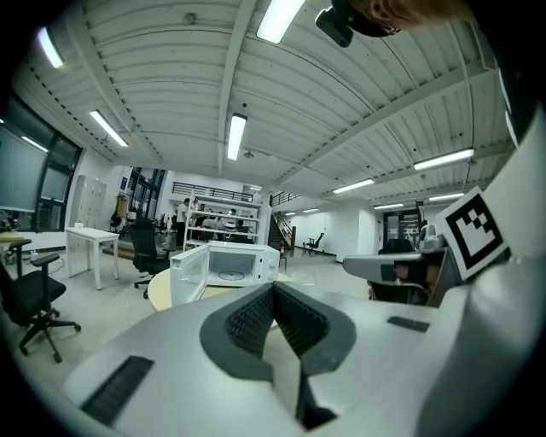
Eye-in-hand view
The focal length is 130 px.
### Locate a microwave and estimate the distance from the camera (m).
(226, 266), 0.92 meters

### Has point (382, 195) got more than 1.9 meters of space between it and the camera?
Yes

